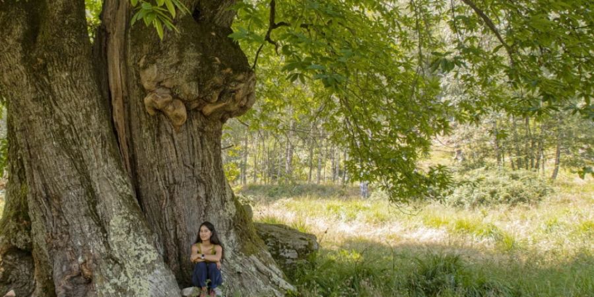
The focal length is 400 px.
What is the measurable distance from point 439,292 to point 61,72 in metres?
4.66

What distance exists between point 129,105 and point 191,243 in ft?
5.12

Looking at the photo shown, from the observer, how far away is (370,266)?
5484 mm

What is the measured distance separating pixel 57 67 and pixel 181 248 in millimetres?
2123

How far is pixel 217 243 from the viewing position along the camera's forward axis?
405 cm

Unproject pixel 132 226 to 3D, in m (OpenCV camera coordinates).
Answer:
(-1.54, 0.73, 3.71)

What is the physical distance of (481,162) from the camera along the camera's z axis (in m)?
18.3

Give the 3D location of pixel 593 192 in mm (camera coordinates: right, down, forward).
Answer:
(11484, 1699, 15320)

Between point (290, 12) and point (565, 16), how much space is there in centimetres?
277

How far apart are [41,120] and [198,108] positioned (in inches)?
55.0

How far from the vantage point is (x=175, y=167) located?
410cm

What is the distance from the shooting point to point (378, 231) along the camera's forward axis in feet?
33.3

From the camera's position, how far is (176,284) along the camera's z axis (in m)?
3.80

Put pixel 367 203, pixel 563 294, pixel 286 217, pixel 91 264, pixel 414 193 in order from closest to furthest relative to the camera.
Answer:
1. pixel 91 264
2. pixel 563 294
3. pixel 414 193
4. pixel 286 217
5. pixel 367 203

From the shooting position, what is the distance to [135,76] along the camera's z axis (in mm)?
3887

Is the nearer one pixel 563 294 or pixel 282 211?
pixel 563 294

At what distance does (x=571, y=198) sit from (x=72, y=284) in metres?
15.4

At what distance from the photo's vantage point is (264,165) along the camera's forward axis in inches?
1022

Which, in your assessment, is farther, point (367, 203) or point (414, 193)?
point (367, 203)

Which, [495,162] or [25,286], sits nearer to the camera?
[25,286]

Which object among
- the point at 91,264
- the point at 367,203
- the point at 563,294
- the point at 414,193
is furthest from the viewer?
the point at 367,203

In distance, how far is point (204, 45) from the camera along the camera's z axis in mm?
3789

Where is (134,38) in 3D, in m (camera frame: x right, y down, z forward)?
(-1.56, -1.05, 3.79)
